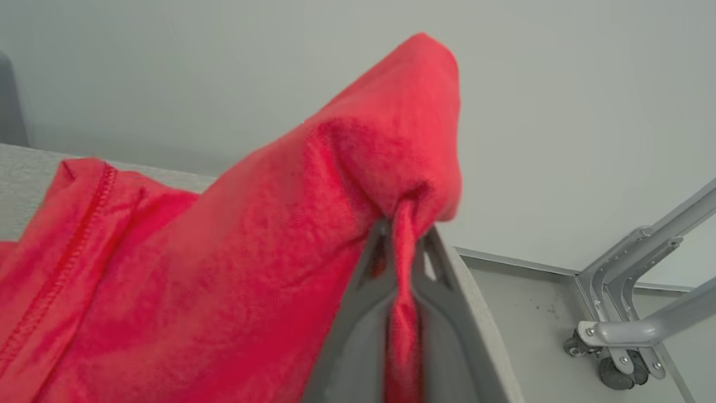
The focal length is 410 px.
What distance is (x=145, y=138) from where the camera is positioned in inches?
20.28

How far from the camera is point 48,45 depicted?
0.42 meters

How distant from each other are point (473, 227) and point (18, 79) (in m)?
0.62

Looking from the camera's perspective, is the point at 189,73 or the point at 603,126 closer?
the point at 189,73

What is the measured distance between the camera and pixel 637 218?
0.70m

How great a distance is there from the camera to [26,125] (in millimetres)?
492

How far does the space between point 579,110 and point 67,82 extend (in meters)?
0.60

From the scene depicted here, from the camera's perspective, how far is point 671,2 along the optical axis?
1.334 feet

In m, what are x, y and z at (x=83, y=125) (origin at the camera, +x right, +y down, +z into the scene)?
(-0.314, -0.088, 0.497)

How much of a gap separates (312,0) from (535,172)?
1.300ft

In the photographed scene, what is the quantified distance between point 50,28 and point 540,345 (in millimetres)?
772

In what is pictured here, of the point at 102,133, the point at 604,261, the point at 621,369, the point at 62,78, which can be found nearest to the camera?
the point at 62,78

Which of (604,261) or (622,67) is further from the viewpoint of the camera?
(604,261)

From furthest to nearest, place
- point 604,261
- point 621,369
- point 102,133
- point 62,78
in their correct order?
point 604,261 → point 621,369 → point 102,133 → point 62,78

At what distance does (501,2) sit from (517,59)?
0.240 ft

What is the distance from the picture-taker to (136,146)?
0.52m

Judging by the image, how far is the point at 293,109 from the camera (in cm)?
49.3

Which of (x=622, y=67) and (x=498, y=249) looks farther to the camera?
(x=498, y=249)

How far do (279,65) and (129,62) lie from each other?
0.15 metres

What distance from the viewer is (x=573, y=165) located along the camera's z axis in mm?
583

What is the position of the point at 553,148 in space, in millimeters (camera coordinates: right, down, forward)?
(282, -78, 555)

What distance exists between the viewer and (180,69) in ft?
1.48

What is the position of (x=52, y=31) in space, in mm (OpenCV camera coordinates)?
(-292, -163, 413)
